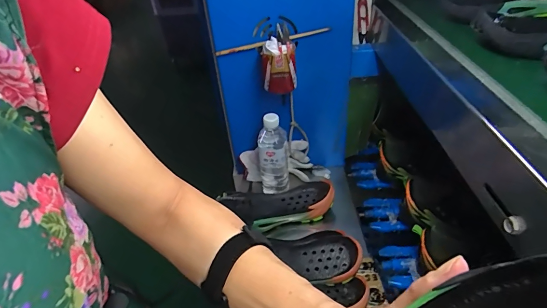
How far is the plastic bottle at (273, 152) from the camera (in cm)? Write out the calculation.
Edge pixels: (269, 112), (276, 193)
Actual size ≈ 18.1 cm
Size in the image = sqrt((276 - 269)^2 + (193 - 112)^2) = 81 px
Focal length ≈ 350 px
Distance = focal length * actual size / size in the image = 350 * 18.1 / 81 = 78.2 cm
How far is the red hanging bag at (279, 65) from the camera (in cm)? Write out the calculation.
Edge pixels: (274, 37), (276, 94)
Actual size ≈ 11.2 cm
Size in the image = sqrt((276 - 274)^2 + (94 - 37)^2) = 57 px
Distance = focal length * actual size / size in the image = 350 * 11.2 / 57 = 68.8 cm
